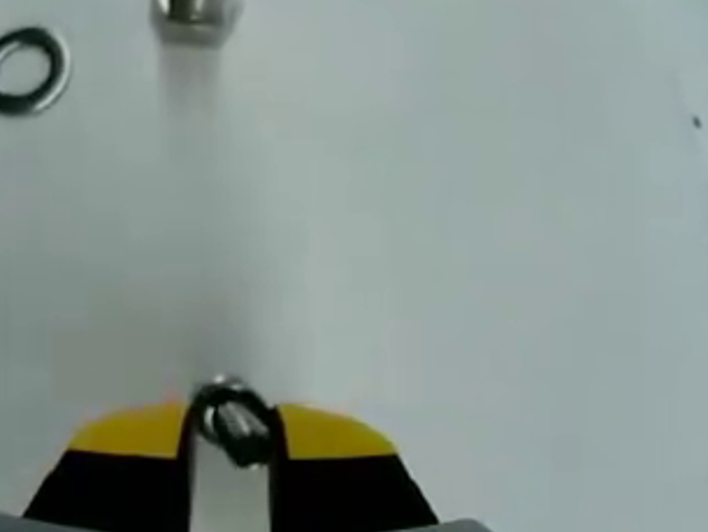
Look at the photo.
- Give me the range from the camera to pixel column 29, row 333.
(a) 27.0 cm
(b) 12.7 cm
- b
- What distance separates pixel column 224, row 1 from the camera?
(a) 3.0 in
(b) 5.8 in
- b
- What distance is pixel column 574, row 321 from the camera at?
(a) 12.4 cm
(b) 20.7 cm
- b
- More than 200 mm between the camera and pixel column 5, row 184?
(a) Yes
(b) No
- b
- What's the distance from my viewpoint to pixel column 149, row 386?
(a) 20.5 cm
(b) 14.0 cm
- b
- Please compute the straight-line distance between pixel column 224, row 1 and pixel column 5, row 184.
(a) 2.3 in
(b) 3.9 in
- b
